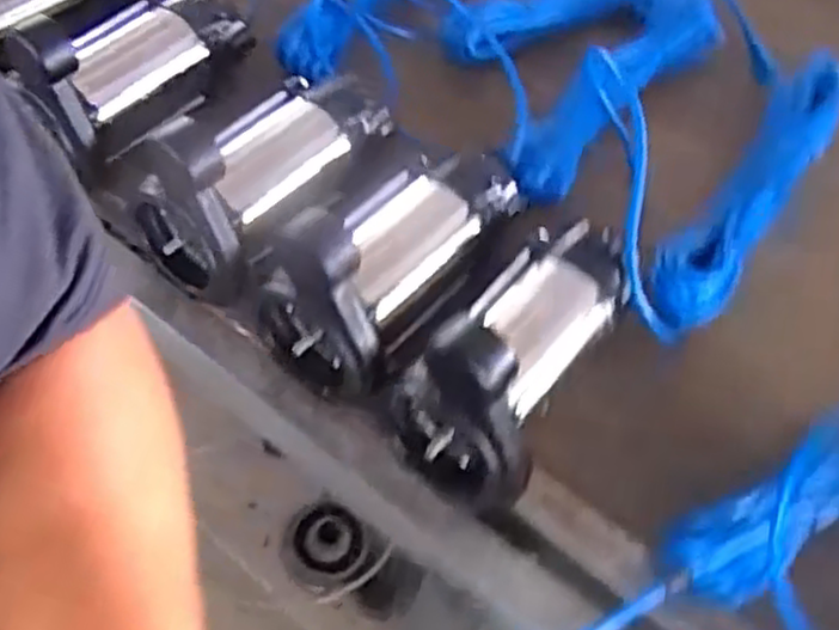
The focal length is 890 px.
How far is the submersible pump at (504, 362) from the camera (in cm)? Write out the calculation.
Edge pixels: (577, 218), (433, 487)
Actual size ≈ 22.7 cm
Apparent size = √((577 - 433)² + (487 - 218)²) = 305 px
Depth = focal length · actual size / apparent size = 890 · 22.7 / 305 = 66.2 cm
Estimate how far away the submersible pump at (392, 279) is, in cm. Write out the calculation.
Edge pixels: (484, 159), (307, 385)
Actual size ≈ 22.9 cm
Apparent size = √((484 - 307)² + (385 - 159)²) = 287 px
Depth = focal length · actual size / apparent size = 890 · 22.9 / 287 = 71.0 cm
